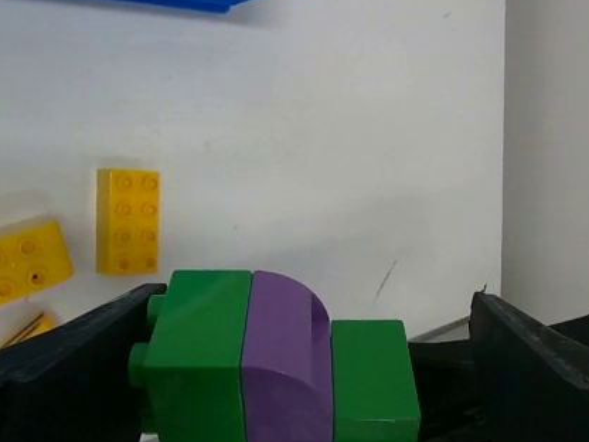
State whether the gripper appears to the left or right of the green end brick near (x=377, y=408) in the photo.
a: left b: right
a
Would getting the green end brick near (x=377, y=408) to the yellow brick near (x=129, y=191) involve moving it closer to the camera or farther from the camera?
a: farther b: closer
a
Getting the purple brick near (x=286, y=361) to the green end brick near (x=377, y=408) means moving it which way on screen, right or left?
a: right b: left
a
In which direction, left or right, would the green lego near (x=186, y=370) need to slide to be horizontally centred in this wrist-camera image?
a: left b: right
b
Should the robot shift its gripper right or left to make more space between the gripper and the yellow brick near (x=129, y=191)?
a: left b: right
b
